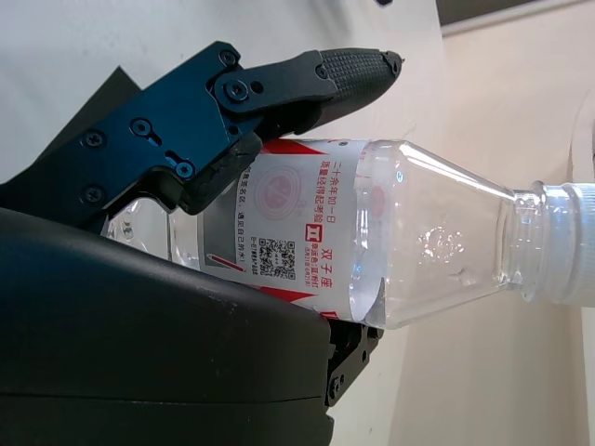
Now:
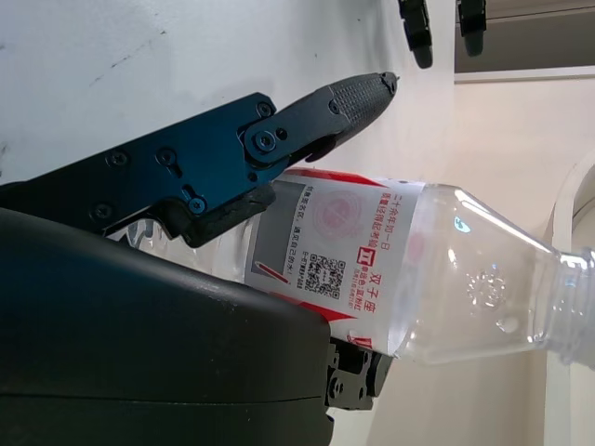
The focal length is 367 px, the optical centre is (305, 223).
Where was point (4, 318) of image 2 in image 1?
on the gripper
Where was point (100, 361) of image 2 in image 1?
on the gripper
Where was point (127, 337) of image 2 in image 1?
on the gripper
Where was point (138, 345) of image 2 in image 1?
on the gripper
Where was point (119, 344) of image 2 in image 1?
on the gripper
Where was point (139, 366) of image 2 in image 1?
on the gripper
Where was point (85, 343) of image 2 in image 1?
on the gripper
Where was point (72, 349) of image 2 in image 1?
on the gripper
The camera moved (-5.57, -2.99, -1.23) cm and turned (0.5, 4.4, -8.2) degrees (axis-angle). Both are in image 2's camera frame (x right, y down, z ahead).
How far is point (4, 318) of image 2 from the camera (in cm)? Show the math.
In image 1: it moves with the camera, so can't triangulate
Depth ≈ 4.5 cm
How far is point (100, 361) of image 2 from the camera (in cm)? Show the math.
In image 1: it moves with the camera, so can't triangulate
Depth ≈ 5.2 cm
